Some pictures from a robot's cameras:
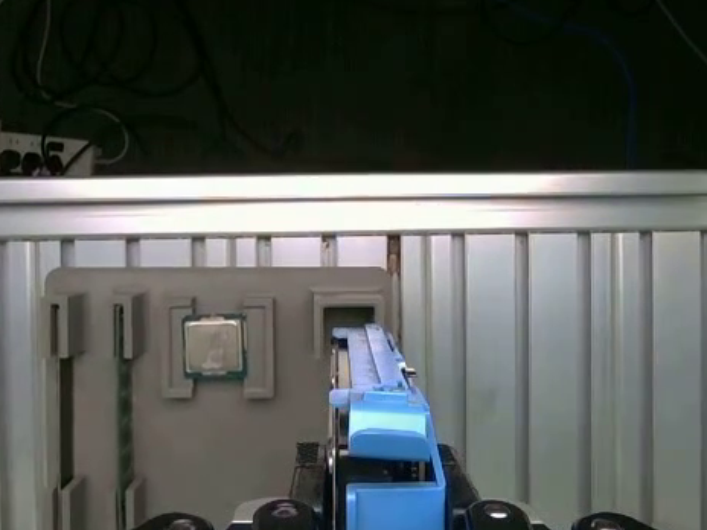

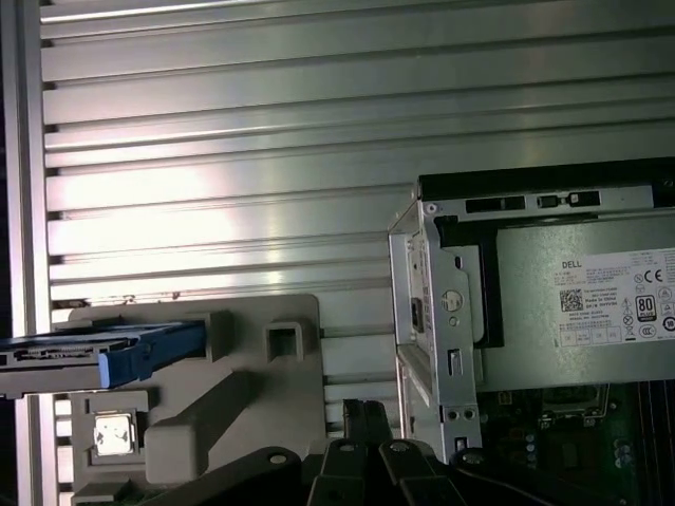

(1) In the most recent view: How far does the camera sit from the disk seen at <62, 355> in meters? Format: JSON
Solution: {"estimate_m": 0.206}
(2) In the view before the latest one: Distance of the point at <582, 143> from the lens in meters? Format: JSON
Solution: {"estimate_m": 1.235}
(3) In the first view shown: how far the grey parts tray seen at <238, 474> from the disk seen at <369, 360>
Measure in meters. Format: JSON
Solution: {"estimate_m": 0.212}
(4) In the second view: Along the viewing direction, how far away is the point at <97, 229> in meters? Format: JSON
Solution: {"estimate_m": 0.369}
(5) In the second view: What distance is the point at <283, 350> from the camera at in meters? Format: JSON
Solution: {"estimate_m": 0.336}
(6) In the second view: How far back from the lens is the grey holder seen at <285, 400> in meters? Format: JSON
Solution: {"estimate_m": 0.349}
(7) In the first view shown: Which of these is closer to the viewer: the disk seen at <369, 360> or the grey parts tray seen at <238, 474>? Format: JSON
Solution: {"estimate": "disk"}
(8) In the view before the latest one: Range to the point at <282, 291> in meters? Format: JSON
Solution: {"estimate_m": 0.361}
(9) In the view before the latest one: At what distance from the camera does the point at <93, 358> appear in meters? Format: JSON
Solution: {"estimate_m": 0.356}
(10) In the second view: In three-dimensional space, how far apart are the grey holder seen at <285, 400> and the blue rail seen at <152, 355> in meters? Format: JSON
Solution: {"estimate_m": 0.145}
